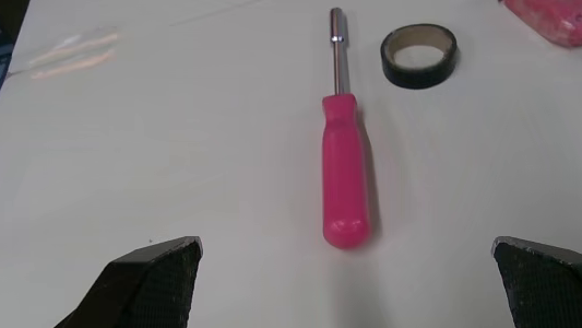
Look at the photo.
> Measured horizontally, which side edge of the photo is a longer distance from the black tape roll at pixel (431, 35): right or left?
left
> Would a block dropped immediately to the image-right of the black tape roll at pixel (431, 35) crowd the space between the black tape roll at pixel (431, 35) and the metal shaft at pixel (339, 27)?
no
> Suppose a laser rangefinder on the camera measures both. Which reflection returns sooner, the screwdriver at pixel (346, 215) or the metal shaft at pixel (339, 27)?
the screwdriver
